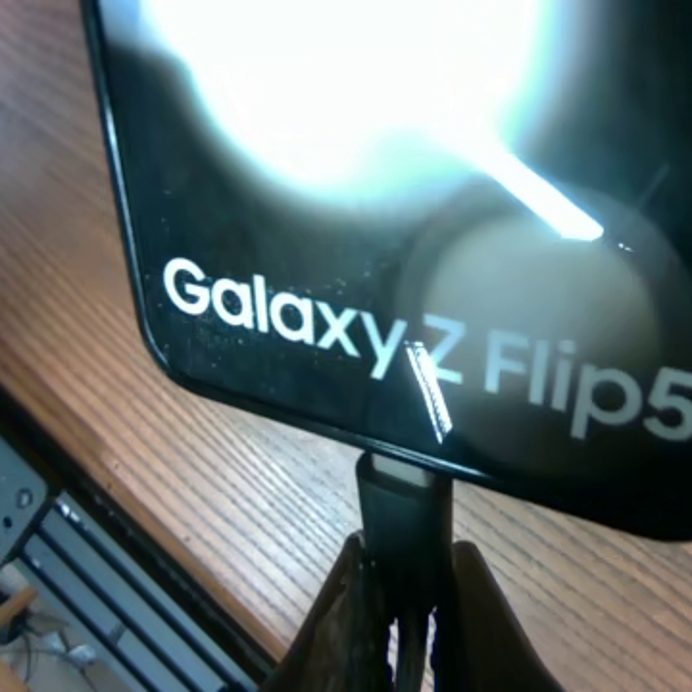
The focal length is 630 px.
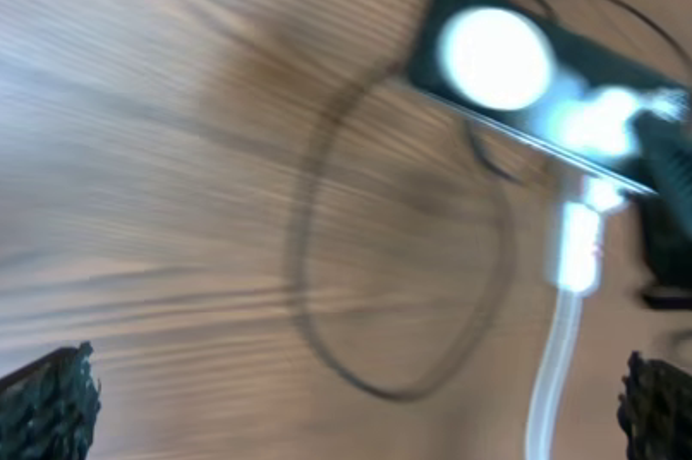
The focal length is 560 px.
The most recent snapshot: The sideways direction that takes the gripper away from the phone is left.
